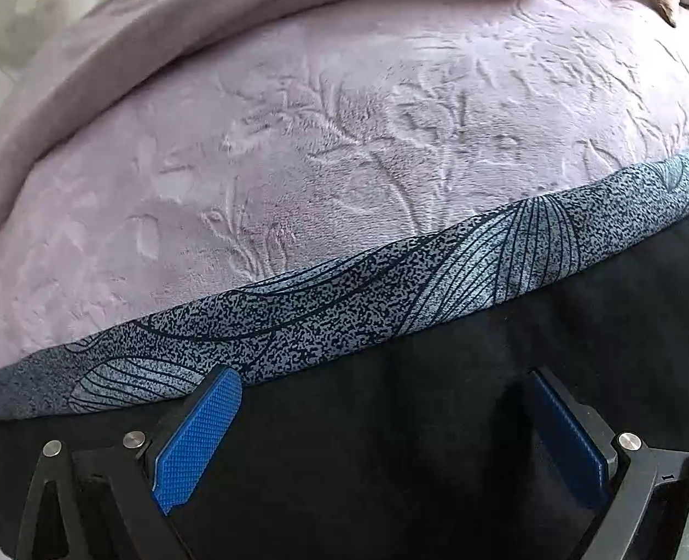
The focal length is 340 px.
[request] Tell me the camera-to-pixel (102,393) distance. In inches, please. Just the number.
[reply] 5.0
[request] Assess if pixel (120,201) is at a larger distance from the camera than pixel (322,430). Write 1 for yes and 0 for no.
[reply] 1
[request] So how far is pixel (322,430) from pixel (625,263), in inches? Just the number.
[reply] 5.5
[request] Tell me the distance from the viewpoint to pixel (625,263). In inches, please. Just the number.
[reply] 4.1
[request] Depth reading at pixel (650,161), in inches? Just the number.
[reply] 4.2
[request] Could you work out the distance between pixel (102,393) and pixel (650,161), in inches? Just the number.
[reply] 11.6
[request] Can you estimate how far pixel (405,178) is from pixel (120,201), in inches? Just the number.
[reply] 6.2
